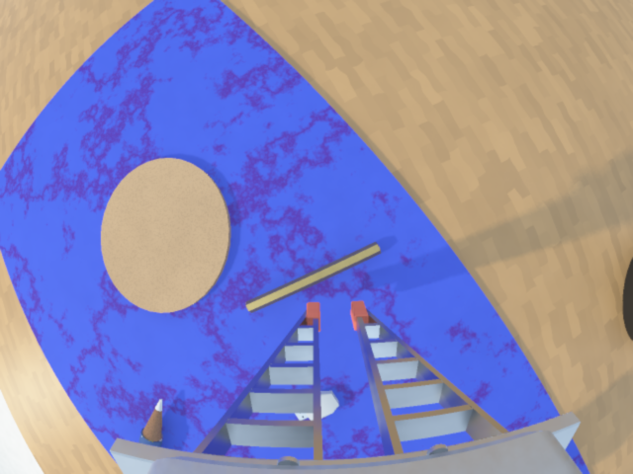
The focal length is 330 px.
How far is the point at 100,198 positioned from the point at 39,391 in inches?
7.93

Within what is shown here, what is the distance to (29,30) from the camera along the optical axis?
234mm

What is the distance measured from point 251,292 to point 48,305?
185mm

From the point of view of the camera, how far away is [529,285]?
0.584 feet

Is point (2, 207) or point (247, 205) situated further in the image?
point (2, 207)

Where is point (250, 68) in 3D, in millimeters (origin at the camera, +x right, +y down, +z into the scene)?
(-45, -115, 198)

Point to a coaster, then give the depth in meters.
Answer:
(165,235), 0.191 meters

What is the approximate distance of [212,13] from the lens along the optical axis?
0.204 meters

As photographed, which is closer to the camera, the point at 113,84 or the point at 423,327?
the point at 423,327

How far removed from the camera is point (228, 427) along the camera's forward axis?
8.2 cm

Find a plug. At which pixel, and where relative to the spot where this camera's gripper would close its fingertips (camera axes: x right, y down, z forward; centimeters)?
(326, 406), offset (-0.4, 6.2, 0.6)

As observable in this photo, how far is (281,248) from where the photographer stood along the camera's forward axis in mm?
189

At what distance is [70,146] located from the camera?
0.681 feet

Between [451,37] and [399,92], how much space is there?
0.225ft

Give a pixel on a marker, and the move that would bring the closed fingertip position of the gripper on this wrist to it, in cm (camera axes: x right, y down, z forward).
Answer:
[153, 428], offset (-12.0, 9.2, 0.7)

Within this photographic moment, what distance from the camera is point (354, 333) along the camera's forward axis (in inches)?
7.19

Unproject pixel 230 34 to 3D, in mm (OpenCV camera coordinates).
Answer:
(-63, -149, 201)

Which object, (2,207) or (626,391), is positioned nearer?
(626,391)

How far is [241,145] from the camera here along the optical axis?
0.639 feet

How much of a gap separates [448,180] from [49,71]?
0.378 metres
